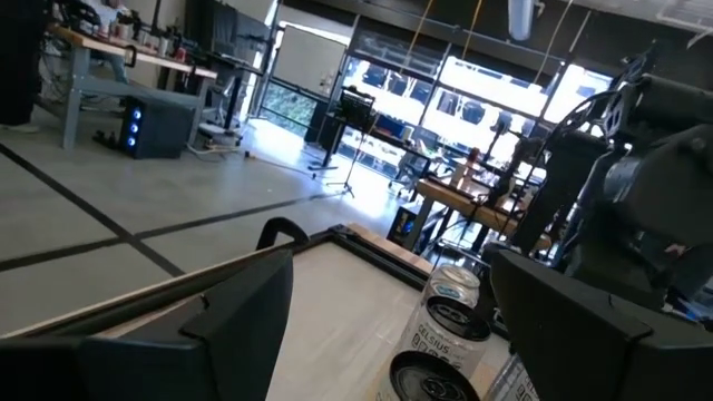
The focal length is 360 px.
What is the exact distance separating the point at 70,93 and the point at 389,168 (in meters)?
2.93

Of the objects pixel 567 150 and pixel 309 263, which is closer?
pixel 567 150

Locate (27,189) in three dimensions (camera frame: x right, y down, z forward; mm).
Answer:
(-1807, -77, 1930)

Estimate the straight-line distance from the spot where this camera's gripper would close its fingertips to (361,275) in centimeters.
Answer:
65.3

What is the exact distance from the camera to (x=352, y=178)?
14.172ft

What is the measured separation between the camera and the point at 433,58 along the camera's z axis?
3747 millimetres

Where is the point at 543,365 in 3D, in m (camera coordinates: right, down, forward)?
(0.042, 0.038, 0.083)

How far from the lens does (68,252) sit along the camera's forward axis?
5.191 ft

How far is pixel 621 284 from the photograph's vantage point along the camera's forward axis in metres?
0.26

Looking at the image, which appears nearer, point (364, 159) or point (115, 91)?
point (115, 91)

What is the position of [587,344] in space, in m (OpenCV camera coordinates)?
(0.044, 0.027, 0.069)

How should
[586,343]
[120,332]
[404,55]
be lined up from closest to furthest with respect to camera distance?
[586,343] < [120,332] < [404,55]

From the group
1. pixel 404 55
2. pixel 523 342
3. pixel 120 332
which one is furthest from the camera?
pixel 404 55

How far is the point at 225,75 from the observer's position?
3.43 metres

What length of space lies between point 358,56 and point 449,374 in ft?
13.88

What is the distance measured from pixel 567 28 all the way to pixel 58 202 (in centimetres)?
402.7

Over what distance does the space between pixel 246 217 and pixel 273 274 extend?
101.09 inches

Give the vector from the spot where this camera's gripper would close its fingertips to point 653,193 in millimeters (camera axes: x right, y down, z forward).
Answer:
(185, -26, 128)

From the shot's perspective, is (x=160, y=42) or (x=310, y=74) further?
(x=310, y=74)

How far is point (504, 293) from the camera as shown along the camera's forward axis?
3.95 inches

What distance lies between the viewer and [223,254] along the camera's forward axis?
78.52 inches

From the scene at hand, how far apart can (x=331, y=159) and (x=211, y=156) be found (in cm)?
147.2

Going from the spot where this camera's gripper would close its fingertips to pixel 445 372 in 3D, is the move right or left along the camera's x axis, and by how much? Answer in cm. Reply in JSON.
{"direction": "right", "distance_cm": 4.1}

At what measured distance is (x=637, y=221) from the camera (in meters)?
0.24

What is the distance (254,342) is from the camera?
0.257 feet

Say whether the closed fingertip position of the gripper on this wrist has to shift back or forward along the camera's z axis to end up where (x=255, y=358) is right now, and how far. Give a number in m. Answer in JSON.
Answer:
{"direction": "back", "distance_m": 0.030}

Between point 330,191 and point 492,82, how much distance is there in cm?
197.7
